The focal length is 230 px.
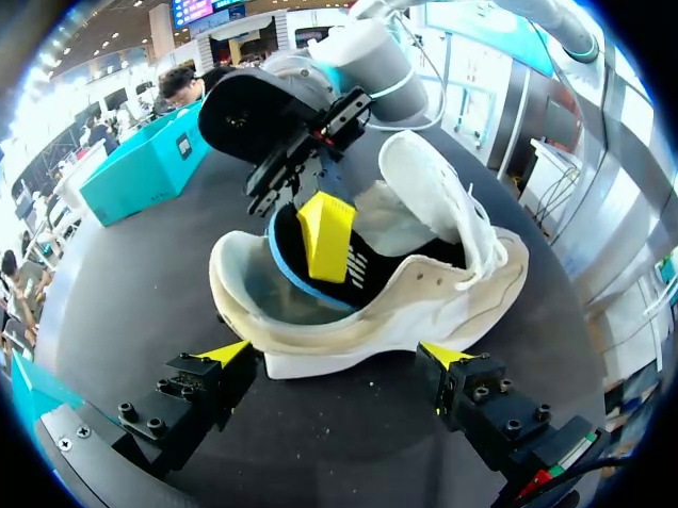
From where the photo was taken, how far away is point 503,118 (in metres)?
1.23

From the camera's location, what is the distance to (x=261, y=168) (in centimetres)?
16.0

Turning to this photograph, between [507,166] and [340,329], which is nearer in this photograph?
[340,329]

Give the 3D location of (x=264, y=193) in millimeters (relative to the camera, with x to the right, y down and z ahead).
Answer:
(-60, -50, 172)

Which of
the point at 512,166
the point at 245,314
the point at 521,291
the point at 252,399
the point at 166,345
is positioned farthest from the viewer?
the point at 512,166

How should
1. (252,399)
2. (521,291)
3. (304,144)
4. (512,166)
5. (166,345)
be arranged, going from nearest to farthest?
(304,144)
(252,399)
(166,345)
(521,291)
(512,166)

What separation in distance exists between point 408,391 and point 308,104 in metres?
0.24

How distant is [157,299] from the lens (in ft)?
0.72

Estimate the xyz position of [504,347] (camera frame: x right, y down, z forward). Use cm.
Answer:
(17.1, 9.5, 17.0)

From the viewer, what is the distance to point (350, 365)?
16.6 centimetres

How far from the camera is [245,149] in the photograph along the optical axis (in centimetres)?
14.8

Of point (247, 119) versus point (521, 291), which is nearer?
point (247, 119)

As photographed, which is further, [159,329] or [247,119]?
[159,329]

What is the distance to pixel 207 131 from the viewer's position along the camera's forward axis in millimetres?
124

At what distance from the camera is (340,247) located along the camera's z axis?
0.11 meters

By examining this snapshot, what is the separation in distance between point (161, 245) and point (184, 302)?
0.14 m

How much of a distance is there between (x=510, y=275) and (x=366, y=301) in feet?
0.45

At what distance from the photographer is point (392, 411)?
14.9 cm

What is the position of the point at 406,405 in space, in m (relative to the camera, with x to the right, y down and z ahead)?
(0.057, 0.126, 0.152)

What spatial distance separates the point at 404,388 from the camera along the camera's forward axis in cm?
16.2

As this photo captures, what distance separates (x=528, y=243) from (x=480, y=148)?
2355 millimetres

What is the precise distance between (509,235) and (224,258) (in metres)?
0.23

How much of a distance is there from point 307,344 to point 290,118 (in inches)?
5.90
